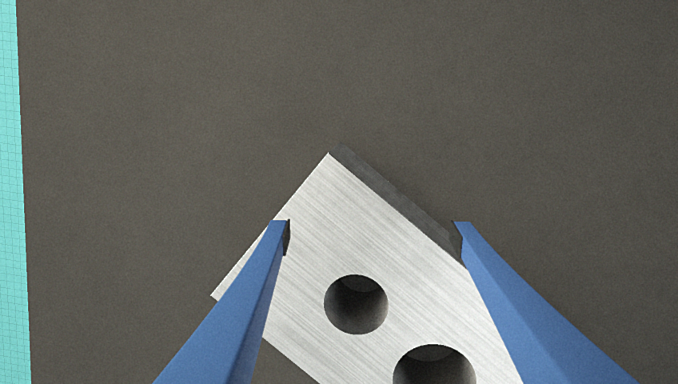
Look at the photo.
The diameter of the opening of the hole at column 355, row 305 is 1.4 in.
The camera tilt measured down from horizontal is 77°.
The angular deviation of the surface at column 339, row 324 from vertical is 1°.
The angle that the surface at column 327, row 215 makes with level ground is 0°.
